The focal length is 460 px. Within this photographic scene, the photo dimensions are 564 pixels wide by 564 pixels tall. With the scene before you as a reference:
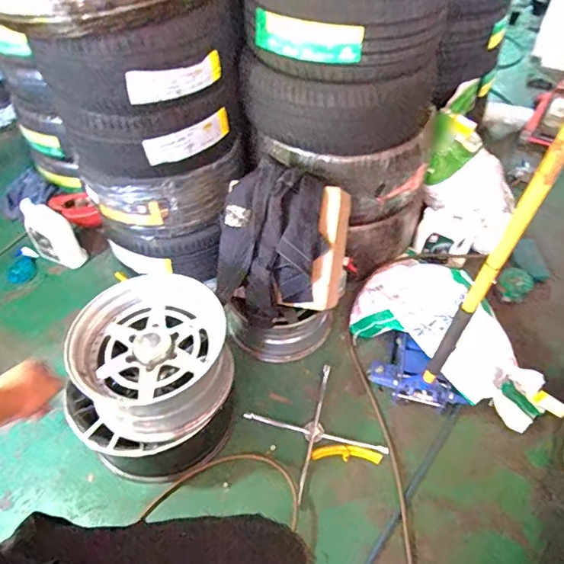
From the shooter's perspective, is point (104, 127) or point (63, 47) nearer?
point (63, 47)

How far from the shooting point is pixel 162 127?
1484mm

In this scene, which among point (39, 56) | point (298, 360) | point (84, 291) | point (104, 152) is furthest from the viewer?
point (84, 291)

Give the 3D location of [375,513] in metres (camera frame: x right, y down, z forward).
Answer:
(0.281, 0.697, 1.381)

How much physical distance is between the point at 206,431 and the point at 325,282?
0.65 m

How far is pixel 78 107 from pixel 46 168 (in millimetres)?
896

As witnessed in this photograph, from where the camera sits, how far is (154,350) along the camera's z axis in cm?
131.7

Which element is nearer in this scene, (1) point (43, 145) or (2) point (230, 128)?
(2) point (230, 128)

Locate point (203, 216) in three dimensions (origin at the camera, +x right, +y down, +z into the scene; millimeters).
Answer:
(-307, -253, 1782)

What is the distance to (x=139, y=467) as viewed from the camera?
4.865 ft

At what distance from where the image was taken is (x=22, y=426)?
1500mm

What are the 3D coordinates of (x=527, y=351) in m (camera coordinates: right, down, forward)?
(1.075, 0.306, 2.009)

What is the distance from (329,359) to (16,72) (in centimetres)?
180.9

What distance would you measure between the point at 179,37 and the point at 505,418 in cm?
156.3

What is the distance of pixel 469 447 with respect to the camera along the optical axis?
1563 millimetres

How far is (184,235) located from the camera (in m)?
1.80

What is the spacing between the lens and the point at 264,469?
148.4 cm

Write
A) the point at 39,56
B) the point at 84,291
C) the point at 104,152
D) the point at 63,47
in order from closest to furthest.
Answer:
the point at 63,47
the point at 39,56
the point at 104,152
the point at 84,291

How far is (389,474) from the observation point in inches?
57.13

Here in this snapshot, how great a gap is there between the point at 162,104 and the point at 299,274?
26.91 inches

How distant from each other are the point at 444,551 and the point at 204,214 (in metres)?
1.37

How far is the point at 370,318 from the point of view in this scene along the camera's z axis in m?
1.71

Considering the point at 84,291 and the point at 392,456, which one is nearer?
the point at 392,456
